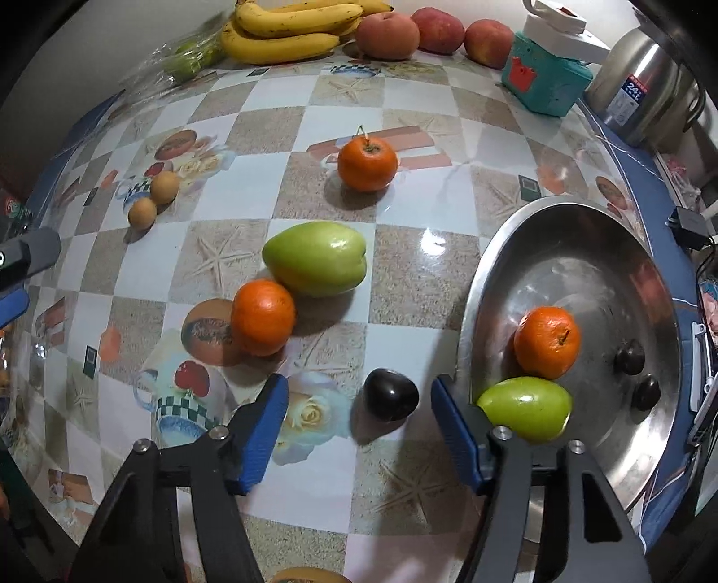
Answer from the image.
the depth at the spot at pixel <270, 519>? Measure in cm. Roughly is fine. Number only.
12
I need to know if the spot at pixel <386, 252> is closer than 30 cm to the camera.
Yes
Find the distance between the spot at pixel <357, 245> and the camera. Measure in cm. Roughly is fine. Number only.
13
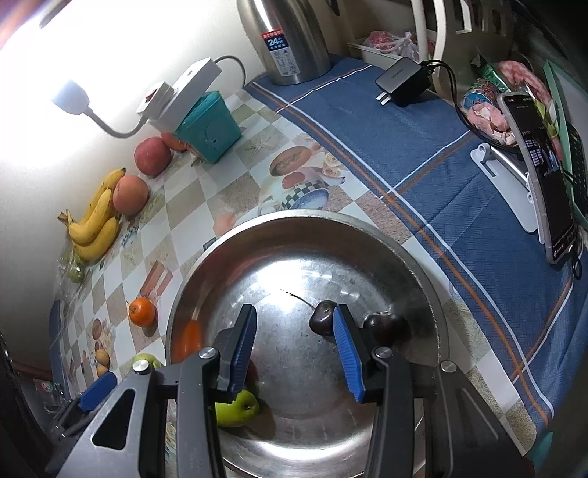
the depth at the spot at pixel <236, 365>? Measure in cm. Roughly is fine. Number only.
7
I need to know if the spot at pixel <453, 317> is closer than 8 cm to the camera.
No
Find the distance between the spot at pixel <284, 396> and the camera. Measure in cm. Roughly is fine. Number only.
17
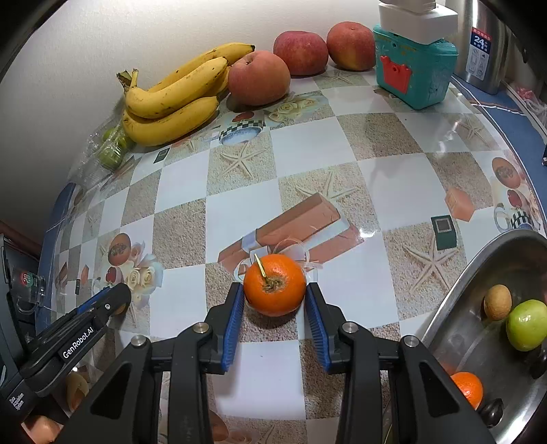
the depth at the spot at pixel <284, 75>? Measure in cm. Roughly is fine. Number only.
18
I need to know if the spot at pixel <291, 309> is closer than 7 cm to the camera.
No
Find the distance between the spot at pixel <248, 341> and the camera. Measure in cm. Roughly is fine. Number only.
13
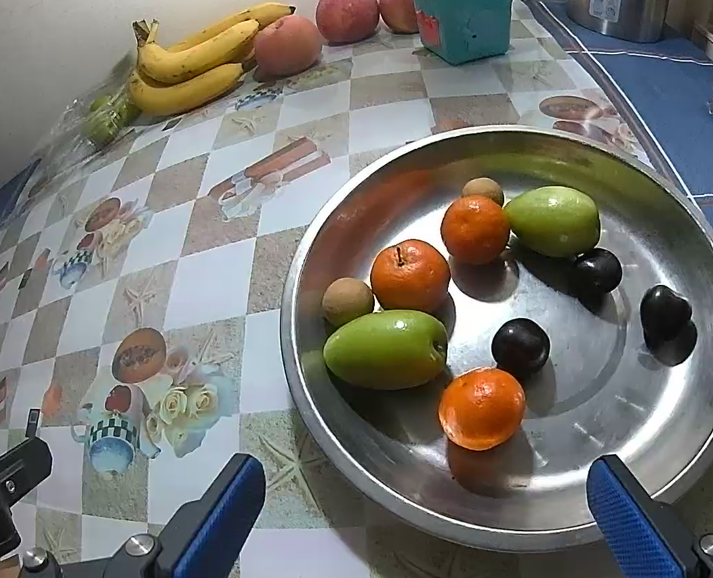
the depth at the spot at pixel <650, 198>? Measure in cm. Roughly is fine. Number only.
20
I need to know if the spot at pixel <577, 448> is closer than 30 cm to the camera.
Yes
Find the distance between the spot at pixel <266, 367> and the camera. Measure in cm. Roughly is fine. Number only.
23
